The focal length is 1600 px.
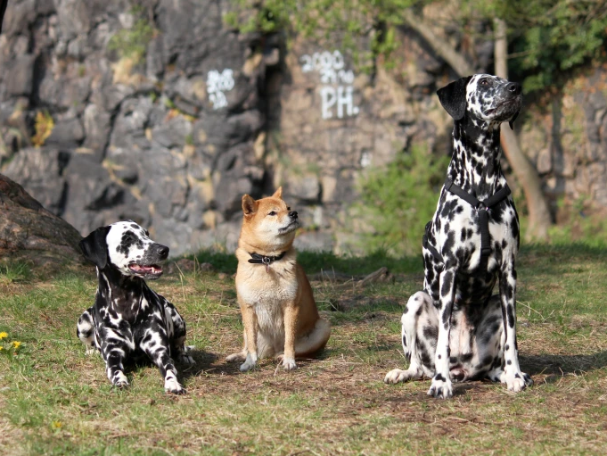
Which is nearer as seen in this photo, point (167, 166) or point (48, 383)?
point (48, 383)

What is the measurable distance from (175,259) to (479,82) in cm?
1012

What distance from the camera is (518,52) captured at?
112 feet

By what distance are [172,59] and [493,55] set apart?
743 cm

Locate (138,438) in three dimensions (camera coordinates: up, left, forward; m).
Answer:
(-1.07, 0.84, 8.14)

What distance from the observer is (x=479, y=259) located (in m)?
9.53

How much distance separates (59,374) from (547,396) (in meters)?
3.20

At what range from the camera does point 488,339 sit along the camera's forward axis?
1005 cm

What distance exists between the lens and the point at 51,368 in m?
10.8

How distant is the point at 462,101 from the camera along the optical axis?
32.1 feet

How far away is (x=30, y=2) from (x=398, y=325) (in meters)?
27.5

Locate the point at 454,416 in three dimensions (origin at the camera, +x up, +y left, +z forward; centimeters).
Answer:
(-104, -83, 883)

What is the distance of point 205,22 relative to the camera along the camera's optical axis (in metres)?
35.7

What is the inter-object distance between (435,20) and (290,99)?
4.47 m

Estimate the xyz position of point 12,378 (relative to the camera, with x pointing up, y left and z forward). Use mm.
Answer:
(-956, 1843, 10163)

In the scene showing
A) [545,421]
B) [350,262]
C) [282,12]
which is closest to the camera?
[545,421]

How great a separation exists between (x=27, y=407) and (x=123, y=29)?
96.6ft

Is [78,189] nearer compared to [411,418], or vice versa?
[411,418]

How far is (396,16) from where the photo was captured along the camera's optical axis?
31.6 m

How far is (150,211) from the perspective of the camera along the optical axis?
38.0 metres

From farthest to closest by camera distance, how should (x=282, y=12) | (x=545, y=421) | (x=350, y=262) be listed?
1. (x=282, y=12)
2. (x=350, y=262)
3. (x=545, y=421)

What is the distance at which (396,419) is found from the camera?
28.6ft

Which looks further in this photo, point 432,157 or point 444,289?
point 432,157
